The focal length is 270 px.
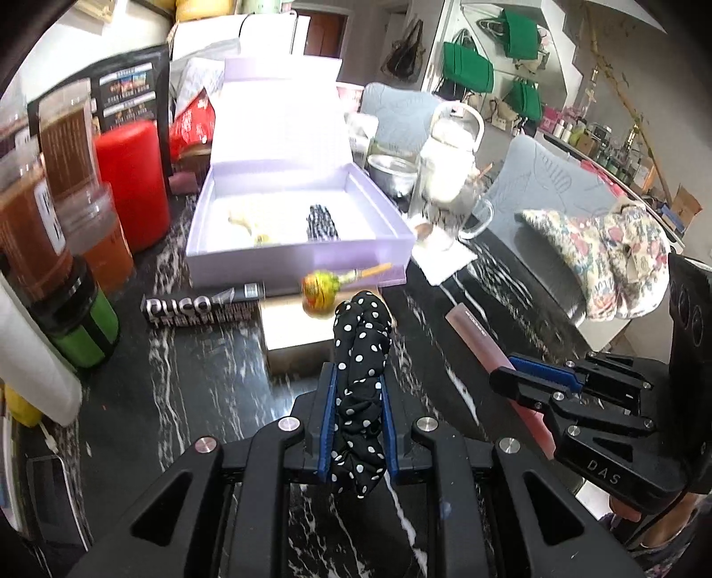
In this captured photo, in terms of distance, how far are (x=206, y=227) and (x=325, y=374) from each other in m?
0.267

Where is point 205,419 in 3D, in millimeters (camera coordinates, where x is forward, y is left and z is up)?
(164, 108, -86)

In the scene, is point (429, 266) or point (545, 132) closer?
point (429, 266)

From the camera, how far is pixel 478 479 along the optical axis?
63 millimetres

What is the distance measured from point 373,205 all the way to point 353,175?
8.5cm

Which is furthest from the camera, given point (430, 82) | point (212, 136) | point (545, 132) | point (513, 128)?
point (513, 128)

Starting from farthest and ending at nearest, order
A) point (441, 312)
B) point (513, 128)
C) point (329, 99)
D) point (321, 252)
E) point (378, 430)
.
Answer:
1. point (513, 128)
2. point (329, 99)
3. point (441, 312)
4. point (321, 252)
5. point (378, 430)

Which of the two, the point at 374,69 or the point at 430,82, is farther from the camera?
the point at 374,69

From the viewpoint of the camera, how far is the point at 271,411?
18.1 centimetres

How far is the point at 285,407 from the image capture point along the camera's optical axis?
18.5cm

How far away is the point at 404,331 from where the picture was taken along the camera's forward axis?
25.5 cm

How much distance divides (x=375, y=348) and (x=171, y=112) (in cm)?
69.2

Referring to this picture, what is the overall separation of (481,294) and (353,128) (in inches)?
16.78

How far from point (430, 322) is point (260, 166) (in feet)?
1.045

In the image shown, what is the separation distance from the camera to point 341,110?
1.333 ft

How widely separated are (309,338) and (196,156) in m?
0.365

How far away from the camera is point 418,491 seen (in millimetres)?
155

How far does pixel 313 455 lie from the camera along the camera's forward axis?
6.9 centimetres

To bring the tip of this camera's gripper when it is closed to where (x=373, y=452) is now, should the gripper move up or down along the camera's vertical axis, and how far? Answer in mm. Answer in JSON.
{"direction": "down", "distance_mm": 26}

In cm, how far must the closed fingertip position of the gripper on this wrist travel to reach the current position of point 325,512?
10.5

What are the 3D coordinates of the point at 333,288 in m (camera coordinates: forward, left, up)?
(0.195, 0.015, 0.009)

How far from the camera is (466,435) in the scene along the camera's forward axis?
0.190m

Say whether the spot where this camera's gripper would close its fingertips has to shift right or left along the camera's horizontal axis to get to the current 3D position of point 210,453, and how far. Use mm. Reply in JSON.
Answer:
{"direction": "left", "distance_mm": 41}

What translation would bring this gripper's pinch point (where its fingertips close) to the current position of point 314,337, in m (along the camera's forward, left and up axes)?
(0.057, 0.027, 0.009)

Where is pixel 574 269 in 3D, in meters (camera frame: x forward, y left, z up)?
(0.381, -0.405, 0.058)

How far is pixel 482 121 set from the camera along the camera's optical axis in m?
0.354

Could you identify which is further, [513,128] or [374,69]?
[374,69]
